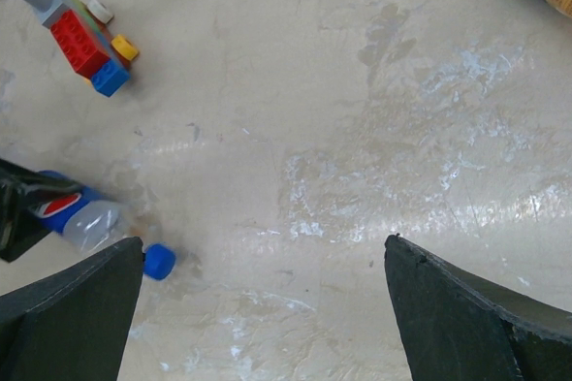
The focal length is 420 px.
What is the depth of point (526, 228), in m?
0.307
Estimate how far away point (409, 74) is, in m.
0.351
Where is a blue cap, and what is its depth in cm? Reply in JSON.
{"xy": [161, 259], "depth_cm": 38.1}
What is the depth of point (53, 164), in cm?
48.3
